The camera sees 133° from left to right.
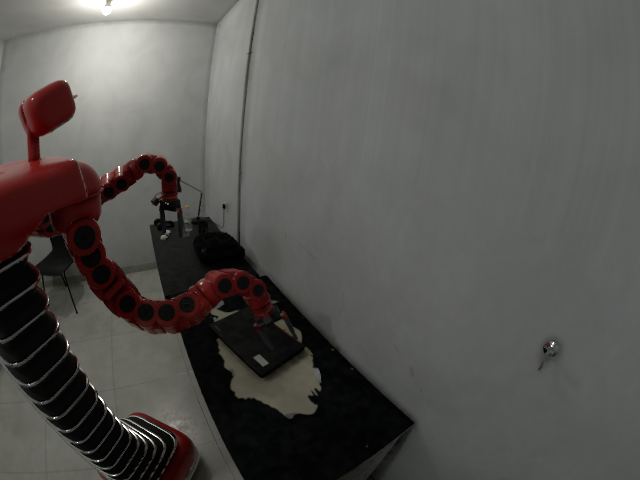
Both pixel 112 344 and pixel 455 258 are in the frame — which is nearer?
pixel 455 258

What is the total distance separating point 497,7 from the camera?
393mm

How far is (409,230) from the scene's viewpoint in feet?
2.537

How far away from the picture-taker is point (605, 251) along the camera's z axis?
33.6cm

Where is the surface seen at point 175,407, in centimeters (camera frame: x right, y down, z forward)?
(-94.5, 109.5, 139.0)

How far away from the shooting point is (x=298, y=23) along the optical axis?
41.08 inches

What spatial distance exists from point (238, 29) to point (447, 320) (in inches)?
93.24

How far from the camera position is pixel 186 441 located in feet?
3.375

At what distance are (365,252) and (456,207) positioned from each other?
0.381 m

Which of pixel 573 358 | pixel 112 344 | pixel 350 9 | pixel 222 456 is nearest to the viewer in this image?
pixel 573 358

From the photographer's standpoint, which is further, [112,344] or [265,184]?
[112,344]

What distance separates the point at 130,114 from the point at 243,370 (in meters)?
2.639

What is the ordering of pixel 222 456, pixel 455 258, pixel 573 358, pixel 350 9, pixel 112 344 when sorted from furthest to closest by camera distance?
1. pixel 112 344
2. pixel 222 456
3. pixel 350 9
4. pixel 455 258
5. pixel 573 358

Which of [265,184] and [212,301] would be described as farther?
[265,184]

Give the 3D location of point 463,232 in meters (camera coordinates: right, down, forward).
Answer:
(0.362, -0.019, 0.629)

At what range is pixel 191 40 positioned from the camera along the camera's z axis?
2.114 meters

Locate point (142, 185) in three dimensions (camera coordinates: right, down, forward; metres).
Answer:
(-1.887, -0.580, 2.463)

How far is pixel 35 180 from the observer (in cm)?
28.9

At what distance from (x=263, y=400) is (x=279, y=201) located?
0.955 meters

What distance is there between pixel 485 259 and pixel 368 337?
55.8 centimetres

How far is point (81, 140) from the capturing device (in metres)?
1.873

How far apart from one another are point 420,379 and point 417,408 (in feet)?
0.448

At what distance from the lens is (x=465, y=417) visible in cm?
64.4
